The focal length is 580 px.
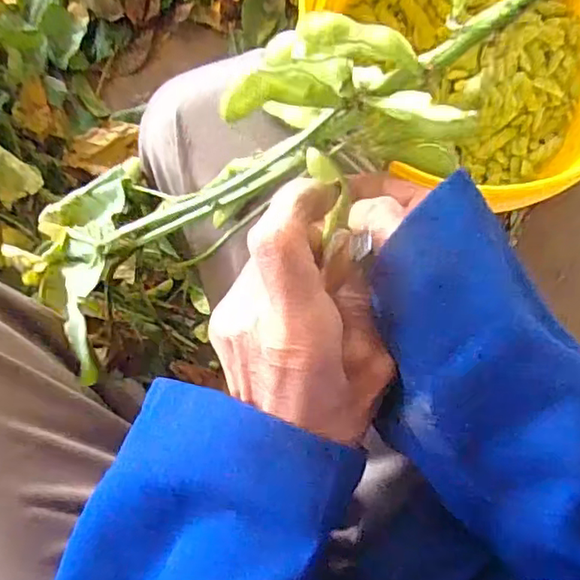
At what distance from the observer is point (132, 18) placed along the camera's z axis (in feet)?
2.24

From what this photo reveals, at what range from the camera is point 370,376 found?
233 mm

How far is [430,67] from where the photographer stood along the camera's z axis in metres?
0.26

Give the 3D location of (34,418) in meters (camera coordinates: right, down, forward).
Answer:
(-0.153, 0.079, 0.344)

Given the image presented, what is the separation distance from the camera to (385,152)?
272 millimetres

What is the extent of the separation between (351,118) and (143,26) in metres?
0.49

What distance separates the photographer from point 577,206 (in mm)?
663

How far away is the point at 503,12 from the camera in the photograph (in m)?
0.24

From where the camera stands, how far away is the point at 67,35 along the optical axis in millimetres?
688

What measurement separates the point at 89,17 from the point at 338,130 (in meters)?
0.52

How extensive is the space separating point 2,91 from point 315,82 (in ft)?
1.79

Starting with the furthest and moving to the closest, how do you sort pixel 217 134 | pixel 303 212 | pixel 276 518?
1. pixel 217 134
2. pixel 276 518
3. pixel 303 212

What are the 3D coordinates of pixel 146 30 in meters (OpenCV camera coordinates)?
(-0.156, -0.276, 0.686)

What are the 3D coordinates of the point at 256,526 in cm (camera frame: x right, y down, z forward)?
(-1.4, 10.1, 23.5)

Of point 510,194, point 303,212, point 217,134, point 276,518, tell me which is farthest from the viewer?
point 510,194

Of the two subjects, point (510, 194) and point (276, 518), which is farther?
point (510, 194)

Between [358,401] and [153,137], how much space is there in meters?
0.20

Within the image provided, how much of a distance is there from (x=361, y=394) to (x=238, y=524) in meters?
0.08

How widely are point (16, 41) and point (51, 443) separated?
463 mm

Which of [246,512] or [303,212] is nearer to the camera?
[303,212]

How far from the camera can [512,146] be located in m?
0.56

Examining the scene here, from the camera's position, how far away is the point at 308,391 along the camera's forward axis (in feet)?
0.70
